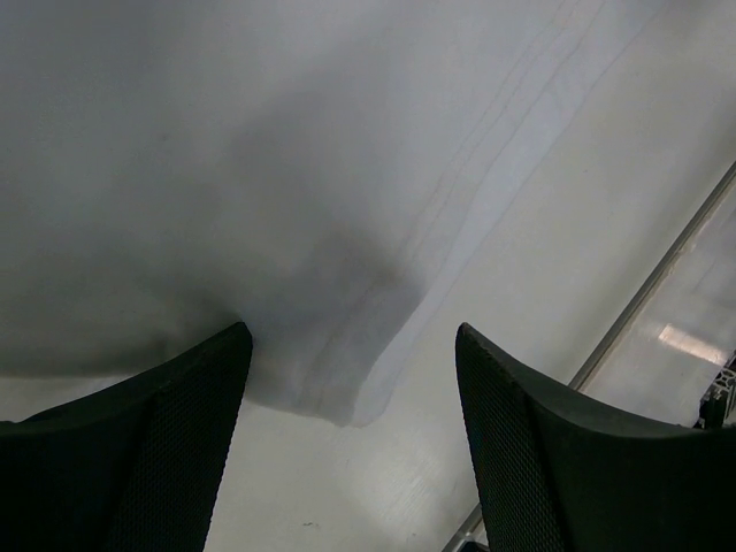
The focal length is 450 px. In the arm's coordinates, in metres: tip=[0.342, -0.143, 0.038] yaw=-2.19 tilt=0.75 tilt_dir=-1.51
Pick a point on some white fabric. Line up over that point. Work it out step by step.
White fabric: pixel (294, 167)
Where the gripper would land: (314, 302)
Gap right in the picture ≈ -0.007 m
Gap up in the picture ≈ 0.051 m
Picture right, in the arm's axes = (cos(yaw), sin(yaw)) = (cos(-2.19), sin(-2.19)) = (-0.580, -0.814)
Picture up, in the arm's axes = (-sin(yaw), cos(yaw)) = (0.814, -0.580)
Move = gap right × picture right + gap up × picture up = -0.007 × (-0.580, -0.814) + 0.051 × (0.814, -0.580) = (0.046, -0.024) m
Goal = tip + move = (0.342, -0.143) + (0.046, -0.024) = (0.388, -0.167) m
Length of the move = √(0.046² + (-0.024)²) = 0.052 m
Lined up before moving (within 0.02 m)? 0.052 ≥ 0.02, so no
